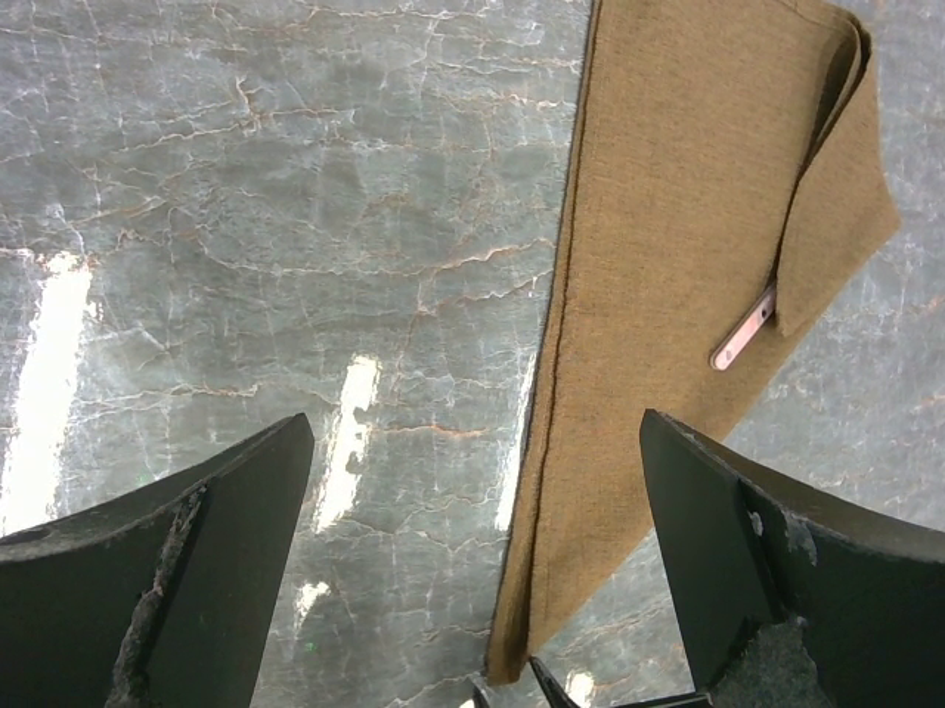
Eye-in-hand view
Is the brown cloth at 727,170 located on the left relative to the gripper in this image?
No.
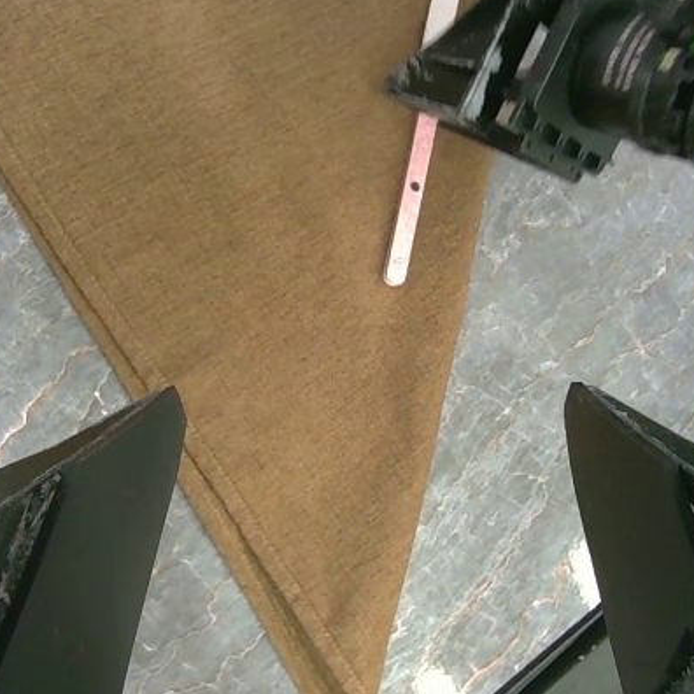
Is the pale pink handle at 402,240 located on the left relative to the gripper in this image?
No.
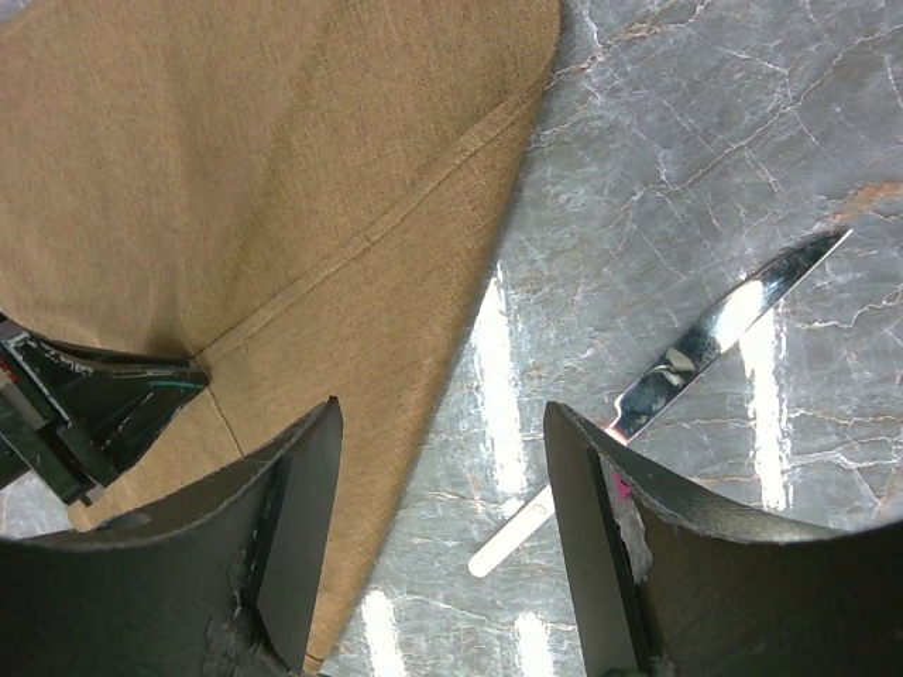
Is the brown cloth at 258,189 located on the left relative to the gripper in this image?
Yes.
